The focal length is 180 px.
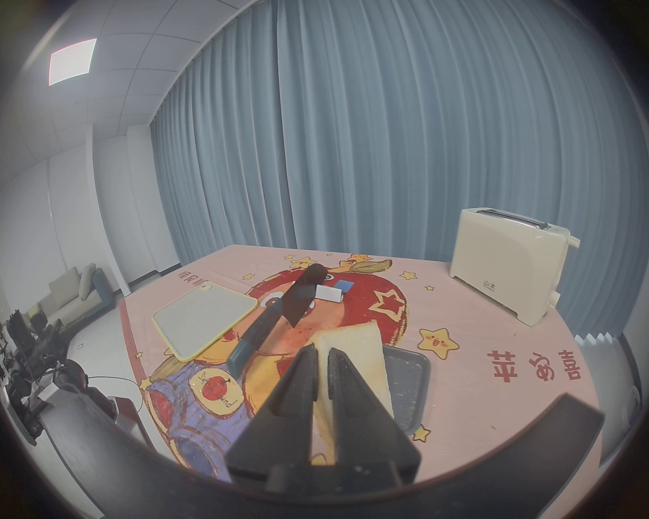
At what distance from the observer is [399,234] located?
926mm

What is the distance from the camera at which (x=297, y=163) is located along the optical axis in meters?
1.010

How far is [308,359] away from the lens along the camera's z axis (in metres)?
0.077

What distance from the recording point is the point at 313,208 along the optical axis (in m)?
1.116

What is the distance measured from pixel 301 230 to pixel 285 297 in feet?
3.142

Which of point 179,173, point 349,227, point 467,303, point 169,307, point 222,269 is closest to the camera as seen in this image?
point 467,303

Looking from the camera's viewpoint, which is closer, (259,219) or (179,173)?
(259,219)

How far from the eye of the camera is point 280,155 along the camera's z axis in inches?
40.62

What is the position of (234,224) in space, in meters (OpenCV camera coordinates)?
(-0.879, -0.343, 1.563)

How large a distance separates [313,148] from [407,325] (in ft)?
3.408

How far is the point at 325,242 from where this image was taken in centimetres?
115.1

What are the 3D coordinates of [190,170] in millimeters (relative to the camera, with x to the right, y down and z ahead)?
(-1564, -1036, 1584)

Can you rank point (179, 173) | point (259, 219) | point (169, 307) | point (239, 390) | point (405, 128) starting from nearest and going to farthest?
point (239, 390), point (169, 307), point (405, 128), point (259, 219), point (179, 173)

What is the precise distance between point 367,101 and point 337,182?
19.36 inches

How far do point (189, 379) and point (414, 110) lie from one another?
118.2 cm

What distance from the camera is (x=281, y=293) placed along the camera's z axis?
1.285 feet

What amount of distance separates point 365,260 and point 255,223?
1.203 meters

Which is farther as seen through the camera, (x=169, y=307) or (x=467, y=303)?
(x=169, y=307)

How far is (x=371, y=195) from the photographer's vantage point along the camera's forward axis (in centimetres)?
91.5

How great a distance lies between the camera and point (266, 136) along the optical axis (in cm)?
102.4

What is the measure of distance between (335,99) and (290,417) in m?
1.198

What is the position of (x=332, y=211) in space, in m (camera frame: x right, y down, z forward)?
(0.042, -0.302, 1.072)
